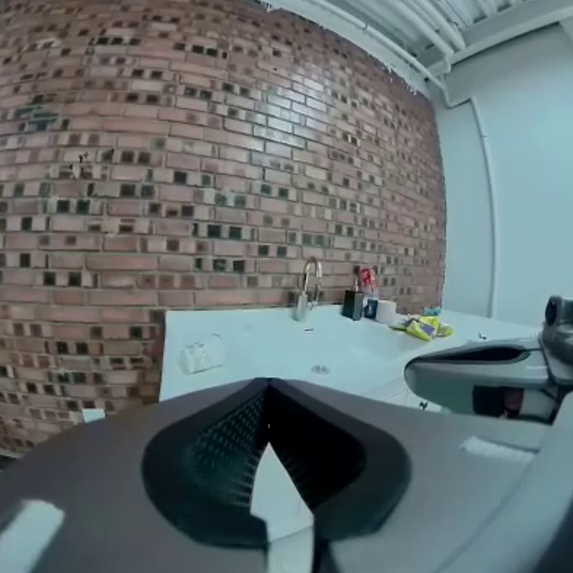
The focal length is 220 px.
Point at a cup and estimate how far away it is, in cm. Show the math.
Pixel: (199, 355)
Edge pixels: (182, 360), (224, 347)
Apparent size = sqrt((224 - 182)^2 + (360 - 347)^2) = 44 px
Actual size: about 9.3 cm
Depth = focal length * actual size / apparent size = 220 * 9.3 / 44 = 46.5 cm
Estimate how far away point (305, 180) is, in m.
0.912
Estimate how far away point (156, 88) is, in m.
0.644
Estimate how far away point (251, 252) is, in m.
0.837
